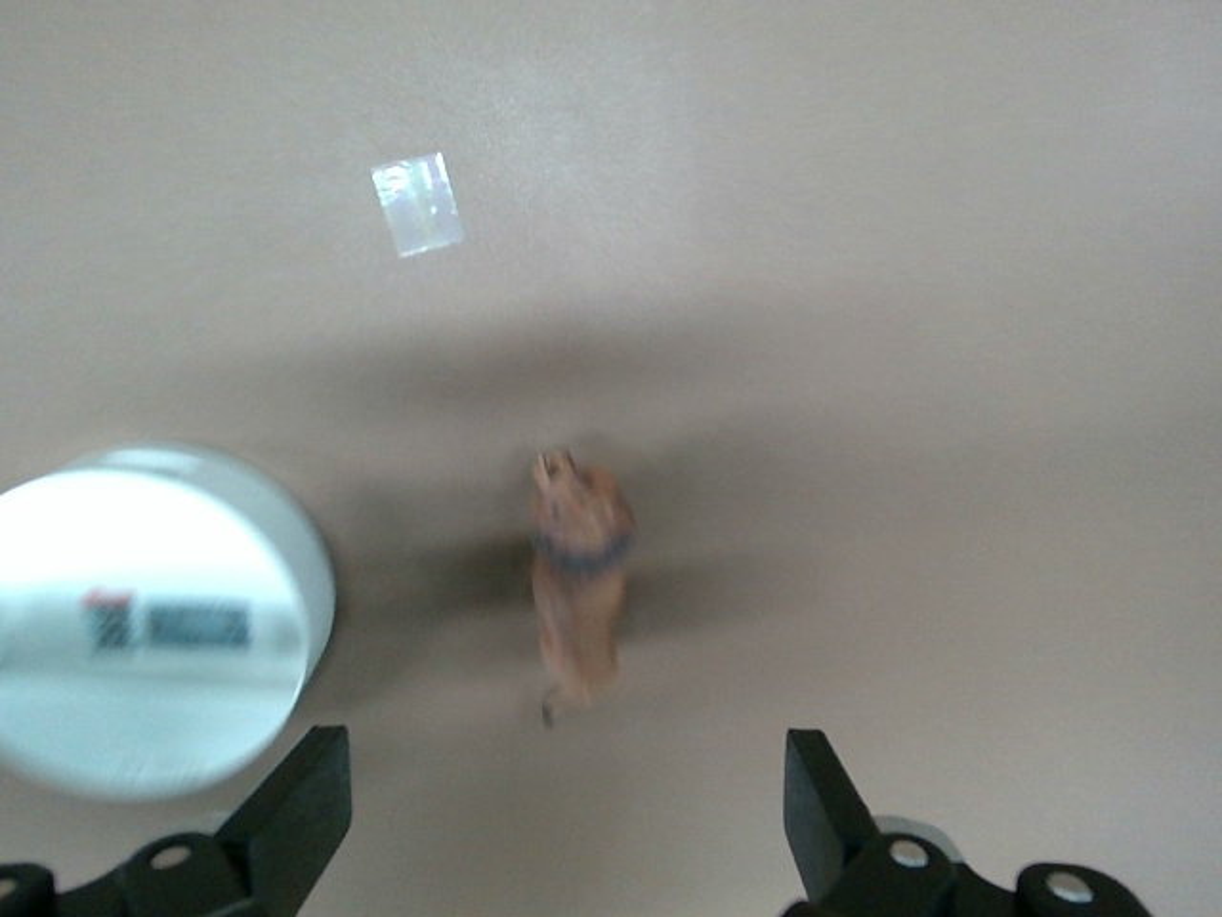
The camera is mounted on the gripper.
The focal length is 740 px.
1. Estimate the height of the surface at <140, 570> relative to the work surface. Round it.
3 cm
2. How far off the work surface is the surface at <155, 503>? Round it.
3 cm
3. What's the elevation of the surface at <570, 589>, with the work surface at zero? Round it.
6 cm
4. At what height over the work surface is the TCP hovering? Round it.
13 cm
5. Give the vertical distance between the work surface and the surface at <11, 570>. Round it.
3 cm
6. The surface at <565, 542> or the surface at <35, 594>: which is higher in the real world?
the surface at <565, 542>
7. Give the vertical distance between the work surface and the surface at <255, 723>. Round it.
3 cm
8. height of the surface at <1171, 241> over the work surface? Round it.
0 cm
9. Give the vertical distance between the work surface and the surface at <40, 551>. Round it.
3 cm
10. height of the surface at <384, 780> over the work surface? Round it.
0 cm
